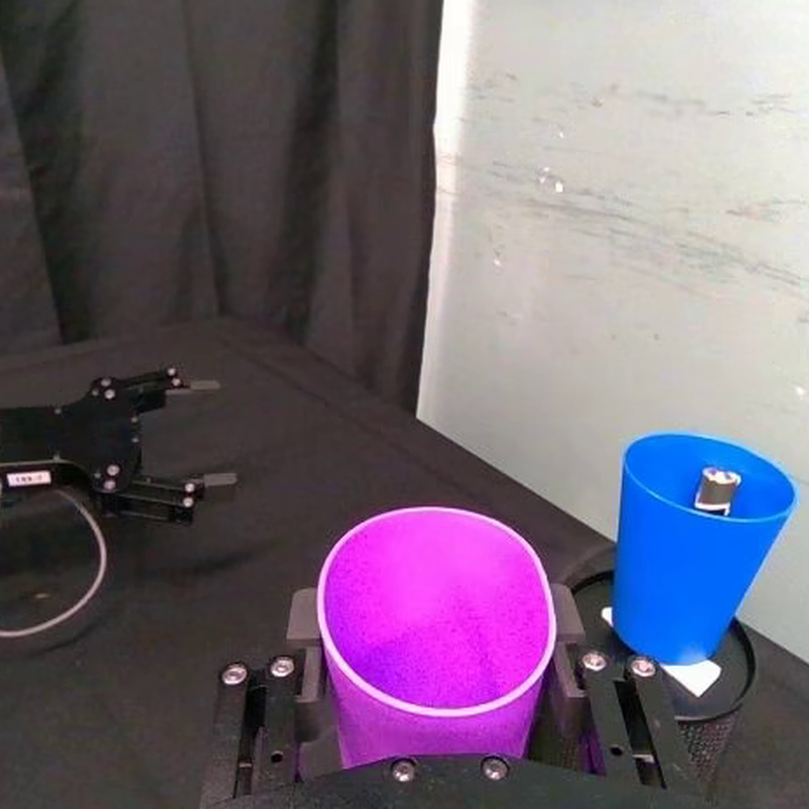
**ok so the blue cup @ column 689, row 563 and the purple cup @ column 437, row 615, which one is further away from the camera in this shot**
blue cup

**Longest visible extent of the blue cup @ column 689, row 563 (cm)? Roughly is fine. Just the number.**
9

